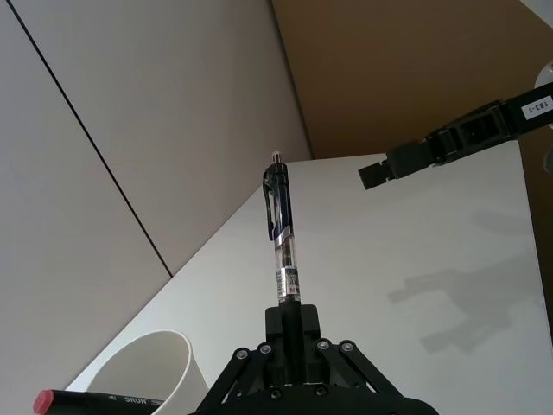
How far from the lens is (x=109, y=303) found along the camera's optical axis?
47.8cm

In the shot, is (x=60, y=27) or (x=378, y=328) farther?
(x=60, y=27)

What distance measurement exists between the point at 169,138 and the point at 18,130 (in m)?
0.22

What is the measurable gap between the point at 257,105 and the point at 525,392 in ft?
2.27

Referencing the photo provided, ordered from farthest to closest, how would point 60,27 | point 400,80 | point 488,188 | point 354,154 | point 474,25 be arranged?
point 354,154 > point 400,80 > point 474,25 > point 488,188 > point 60,27

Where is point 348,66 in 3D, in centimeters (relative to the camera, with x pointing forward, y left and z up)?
(79.2, -16.5, 31.9)

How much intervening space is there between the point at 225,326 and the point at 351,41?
655mm

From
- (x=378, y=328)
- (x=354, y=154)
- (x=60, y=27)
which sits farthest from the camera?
(x=354, y=154)

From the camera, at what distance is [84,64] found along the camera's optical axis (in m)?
0.45

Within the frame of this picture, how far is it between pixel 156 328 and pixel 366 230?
0.34m

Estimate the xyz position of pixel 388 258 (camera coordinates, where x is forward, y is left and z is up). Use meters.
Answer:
(0.458, -0.149, -0.076)

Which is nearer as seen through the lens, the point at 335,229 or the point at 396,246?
the point at 396,246

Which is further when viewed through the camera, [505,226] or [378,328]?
[505,226]

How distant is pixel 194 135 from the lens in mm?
624

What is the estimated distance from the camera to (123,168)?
0.50 meters

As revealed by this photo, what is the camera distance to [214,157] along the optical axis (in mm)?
669

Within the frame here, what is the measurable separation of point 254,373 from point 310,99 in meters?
0.82

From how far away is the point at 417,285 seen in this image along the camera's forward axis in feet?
1.32

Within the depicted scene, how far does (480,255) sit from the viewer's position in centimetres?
41.4

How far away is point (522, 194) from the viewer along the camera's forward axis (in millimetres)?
496

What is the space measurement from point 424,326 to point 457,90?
0.55 metres

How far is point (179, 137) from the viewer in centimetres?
59.4

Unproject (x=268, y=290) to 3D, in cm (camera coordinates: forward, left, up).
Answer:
(47.2, 1.4, -12.2)
